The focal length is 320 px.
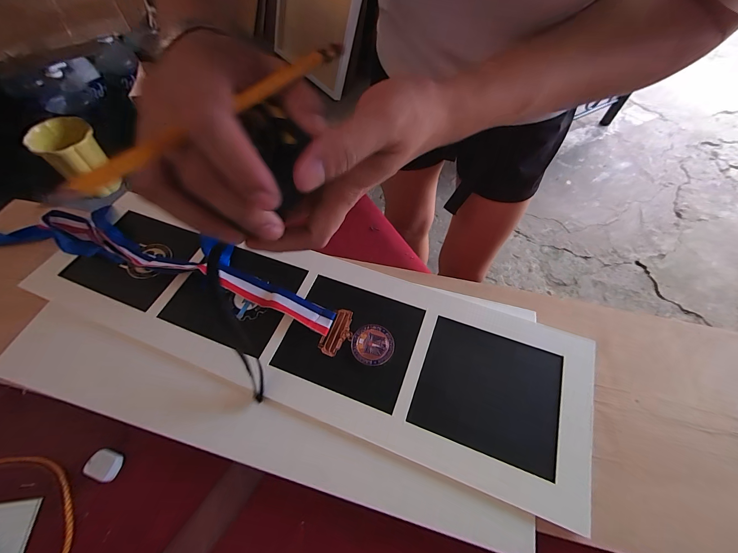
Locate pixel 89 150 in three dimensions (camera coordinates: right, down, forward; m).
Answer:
(-1.092, -0.492, 1.231)

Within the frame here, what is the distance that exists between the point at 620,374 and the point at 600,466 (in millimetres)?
83

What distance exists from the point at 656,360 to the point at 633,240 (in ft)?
4.098

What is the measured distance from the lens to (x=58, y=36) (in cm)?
87.4

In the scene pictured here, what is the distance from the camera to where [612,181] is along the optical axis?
4.520 ft

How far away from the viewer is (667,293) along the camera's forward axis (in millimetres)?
1116

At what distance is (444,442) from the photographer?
260mm

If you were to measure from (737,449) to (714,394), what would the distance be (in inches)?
1.63

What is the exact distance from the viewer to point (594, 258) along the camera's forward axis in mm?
1190

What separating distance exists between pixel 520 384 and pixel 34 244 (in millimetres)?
548

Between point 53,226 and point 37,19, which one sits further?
point 37,19

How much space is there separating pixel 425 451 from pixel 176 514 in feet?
0.654

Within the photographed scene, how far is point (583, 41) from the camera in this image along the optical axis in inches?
9.20

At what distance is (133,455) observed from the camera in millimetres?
266

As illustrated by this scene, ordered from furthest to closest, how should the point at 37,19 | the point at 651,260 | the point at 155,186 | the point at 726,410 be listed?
1. the point at 651,260
2. the point at 37,19
3. the point at 726,410
4. the point at 155,186

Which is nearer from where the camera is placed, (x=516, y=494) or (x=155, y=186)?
(x=155, y=186)

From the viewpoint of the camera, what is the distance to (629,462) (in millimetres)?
244

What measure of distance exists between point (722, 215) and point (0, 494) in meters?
2.045

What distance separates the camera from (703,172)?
4.708 ft

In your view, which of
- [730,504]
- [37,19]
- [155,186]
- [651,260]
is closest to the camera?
[155,186]

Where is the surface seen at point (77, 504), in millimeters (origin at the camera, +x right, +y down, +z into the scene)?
(-230, 180, 250)

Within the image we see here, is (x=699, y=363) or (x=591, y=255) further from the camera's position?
(x=591, y=255)

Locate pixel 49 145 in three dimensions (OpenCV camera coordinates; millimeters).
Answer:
(-1200, -493, 1183)
